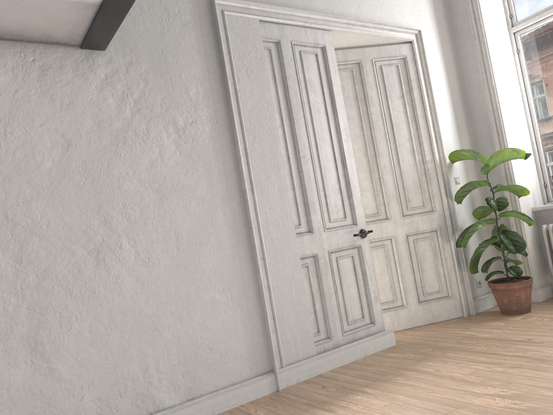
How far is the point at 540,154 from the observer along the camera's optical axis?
16.8 ft

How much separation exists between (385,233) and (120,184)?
8.66 ft

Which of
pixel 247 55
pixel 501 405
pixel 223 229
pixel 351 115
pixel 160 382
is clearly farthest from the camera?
pixel 351 115

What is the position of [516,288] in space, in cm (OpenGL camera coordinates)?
(220, -70, -439)

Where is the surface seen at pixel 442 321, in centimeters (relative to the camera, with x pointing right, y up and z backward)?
(162, -107, -467)

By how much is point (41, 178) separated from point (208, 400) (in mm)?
1727

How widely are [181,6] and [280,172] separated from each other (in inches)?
55.1

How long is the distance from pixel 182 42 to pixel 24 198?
5.02ft

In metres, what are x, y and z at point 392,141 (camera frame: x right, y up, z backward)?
(1.16, 0.70, -4.77)

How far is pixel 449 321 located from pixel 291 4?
327 cm

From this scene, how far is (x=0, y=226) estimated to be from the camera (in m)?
2.63

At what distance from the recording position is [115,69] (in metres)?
3.12

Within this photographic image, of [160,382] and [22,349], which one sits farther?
[160,382]

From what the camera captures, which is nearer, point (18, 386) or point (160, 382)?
point (18, 386)

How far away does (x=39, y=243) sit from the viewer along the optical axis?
2.73 meters

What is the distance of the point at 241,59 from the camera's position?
3677 mm

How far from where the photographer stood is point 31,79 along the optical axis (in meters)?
2.83

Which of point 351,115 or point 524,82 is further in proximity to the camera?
point 524,82

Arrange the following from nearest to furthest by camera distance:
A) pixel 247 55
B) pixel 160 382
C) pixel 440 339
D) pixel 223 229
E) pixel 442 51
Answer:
1. pixel 160 382
2. pixel 223 229
3. pixel 247 55
4. pixel 440 339
5. pixel 442 51

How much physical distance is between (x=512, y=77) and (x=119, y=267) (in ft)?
14.8

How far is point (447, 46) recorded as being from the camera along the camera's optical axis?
17.1 feet

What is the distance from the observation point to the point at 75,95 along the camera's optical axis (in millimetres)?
2957

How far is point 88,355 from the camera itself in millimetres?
2786
